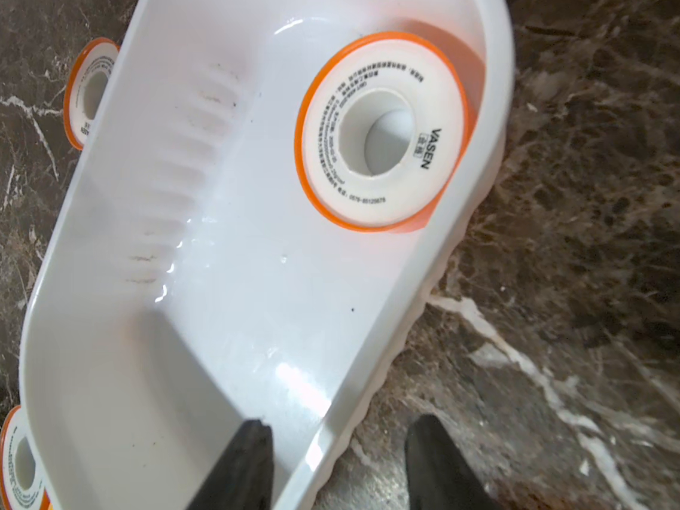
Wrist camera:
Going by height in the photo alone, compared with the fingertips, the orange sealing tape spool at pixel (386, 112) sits higher.
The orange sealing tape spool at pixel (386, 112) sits 4.2 inches from the gripper's fingertips.
